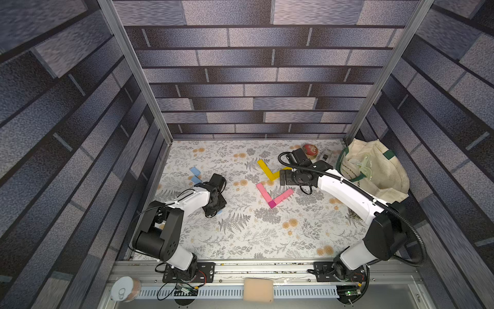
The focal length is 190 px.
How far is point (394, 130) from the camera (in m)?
0.874
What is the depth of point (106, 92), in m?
0.721
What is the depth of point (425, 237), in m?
0.718
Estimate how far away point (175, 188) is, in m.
1.010
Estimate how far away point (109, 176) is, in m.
0.736
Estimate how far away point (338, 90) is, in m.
1.015
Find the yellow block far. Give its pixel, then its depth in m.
(263, 165), 1.097 m
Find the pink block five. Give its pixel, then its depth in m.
(261, 189), 1.004 m
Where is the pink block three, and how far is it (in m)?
(266, 195), 0.971 m
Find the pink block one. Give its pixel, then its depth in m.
(287, 194), 0.980 m
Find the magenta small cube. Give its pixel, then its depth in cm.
(272, 204), 94.2 cm
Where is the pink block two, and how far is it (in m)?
(279, 199), 0.961 m
